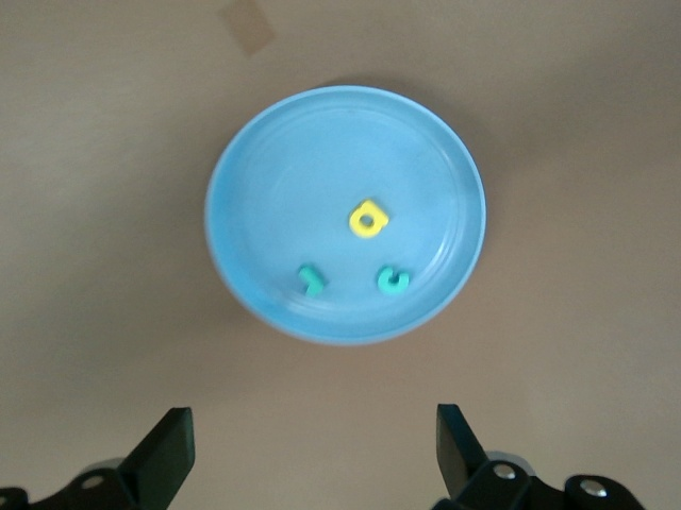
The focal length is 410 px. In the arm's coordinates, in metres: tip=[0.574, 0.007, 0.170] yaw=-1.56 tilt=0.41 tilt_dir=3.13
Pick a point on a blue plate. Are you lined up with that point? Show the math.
Blue plate: at (346, 199)
Spot straight below the gripper: (331, 233)
Offset right in the image ≈ 0.011 m
Offset up in the image ≈ 0.027 m
Image right, in the arm's axes = (cos(yaw), sin(yaw)) = (cos(-1.56), sin(-1.56)) = (0.011, -1.000)
Image up, in the arm's axes = (-sin(yaw), cos(yaw)) = (1.000, 0.011)
Move = offset right × image right + offset up × image up = 0.011 × (0.011, -1.000) + 0.027 × (1.000, 0.011) = (0.027, -0.011) m
Goal = tip + move = (0.574, 0.007) + (0.027, -0.011) = (0.601, -0.004) m
Length of the move = √(0.027² + (-0.011)²) = 0.029 m
Lined up (within 0.02 m)? 0.029 ≥ 0.02, so no
